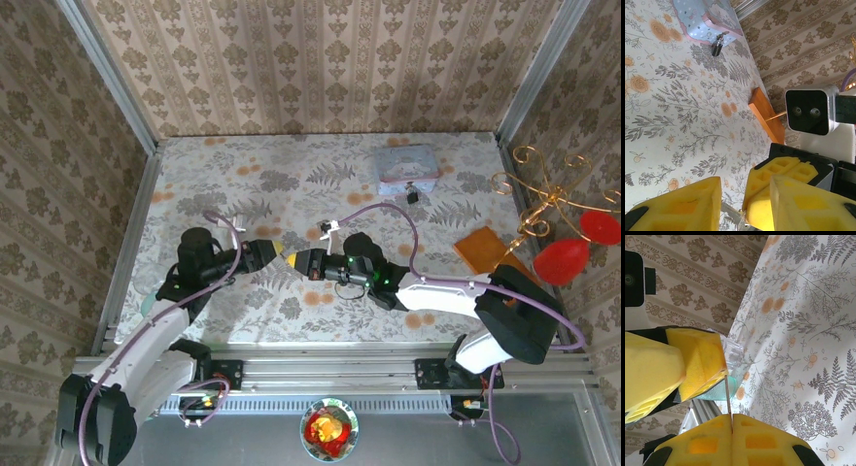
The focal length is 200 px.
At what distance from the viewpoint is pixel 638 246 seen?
1.635 feet

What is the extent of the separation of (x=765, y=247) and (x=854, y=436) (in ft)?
1.685

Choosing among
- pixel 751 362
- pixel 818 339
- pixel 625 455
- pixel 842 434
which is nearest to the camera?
pixel 842 434

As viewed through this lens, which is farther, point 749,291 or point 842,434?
point 749,291

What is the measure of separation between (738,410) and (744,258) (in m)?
0.476

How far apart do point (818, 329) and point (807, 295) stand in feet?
0.252

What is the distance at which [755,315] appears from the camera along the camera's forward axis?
1.543ft

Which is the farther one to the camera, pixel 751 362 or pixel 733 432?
pixel 751 362

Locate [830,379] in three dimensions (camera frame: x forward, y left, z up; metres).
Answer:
(0.253, -0.114, -0.037)

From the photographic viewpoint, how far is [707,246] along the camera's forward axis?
571 mm

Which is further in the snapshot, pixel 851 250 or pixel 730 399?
pixel 730 399

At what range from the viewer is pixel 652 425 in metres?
0.620

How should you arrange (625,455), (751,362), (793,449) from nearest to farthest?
(793,449), (751,362), (625,455)

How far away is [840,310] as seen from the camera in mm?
273

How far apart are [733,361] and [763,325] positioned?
11.0cm

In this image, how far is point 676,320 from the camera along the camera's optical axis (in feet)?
1.908

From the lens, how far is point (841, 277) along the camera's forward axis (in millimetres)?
290

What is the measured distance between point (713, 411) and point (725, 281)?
395 millimetres

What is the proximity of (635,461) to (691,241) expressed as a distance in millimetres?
553

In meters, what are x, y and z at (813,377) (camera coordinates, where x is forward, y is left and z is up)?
(0.274, -0.101, -0.038)

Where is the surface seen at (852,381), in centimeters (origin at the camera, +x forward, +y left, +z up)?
(22.9, -12.8, -3.5)

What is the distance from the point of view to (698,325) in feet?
2.011

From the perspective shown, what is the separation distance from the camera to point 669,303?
563mm
